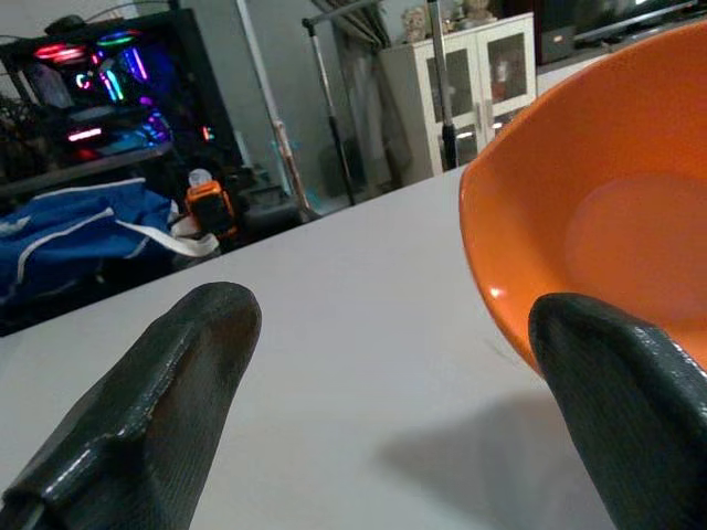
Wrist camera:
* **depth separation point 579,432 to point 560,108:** 16.0 cm.
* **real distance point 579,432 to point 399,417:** 22.7 cm.
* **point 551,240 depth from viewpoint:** 25.5 cm.
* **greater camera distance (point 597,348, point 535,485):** Point 535,485.
